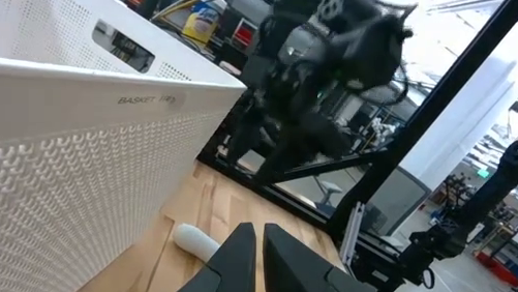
Q: In the end effector's frame, where vertically is the basket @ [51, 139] compared with the gripper's line of pointing in cm? A rough figure will do.
A: Approximately 3 cm up.
Q: how far forward must the claw go to be level with the basket
Use cm. A rough figure will do.
A: 1 cm from the fingertips.
Q: left/right distance from the fingertips to the basket
Use cm. A rough figure will do.
A: For the basket: 7 cm to the left.
